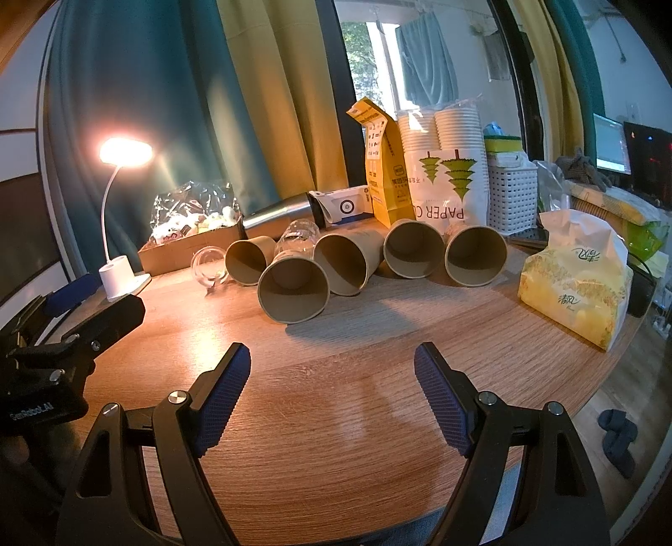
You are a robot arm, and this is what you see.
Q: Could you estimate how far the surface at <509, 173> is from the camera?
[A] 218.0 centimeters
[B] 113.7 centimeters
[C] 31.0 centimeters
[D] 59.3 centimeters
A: C
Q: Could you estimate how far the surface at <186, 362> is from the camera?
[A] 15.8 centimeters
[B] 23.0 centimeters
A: B
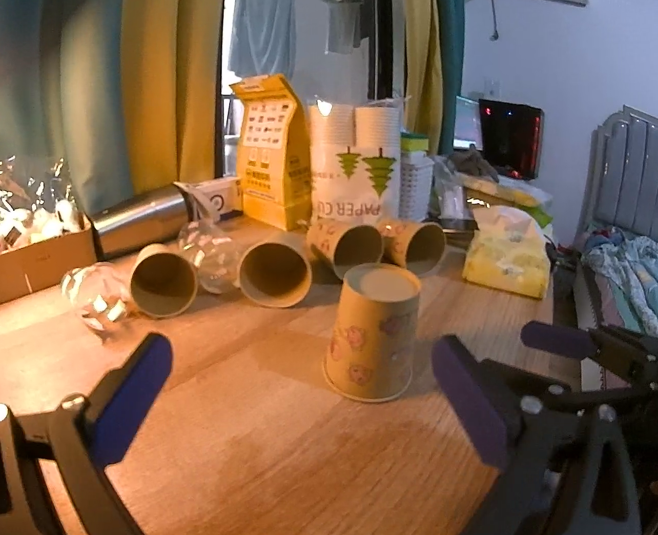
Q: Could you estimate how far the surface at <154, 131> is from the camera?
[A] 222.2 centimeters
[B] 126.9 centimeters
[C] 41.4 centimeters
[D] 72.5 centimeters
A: C
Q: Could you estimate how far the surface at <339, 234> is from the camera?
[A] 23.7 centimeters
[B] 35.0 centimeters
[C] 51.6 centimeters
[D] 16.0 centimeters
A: B
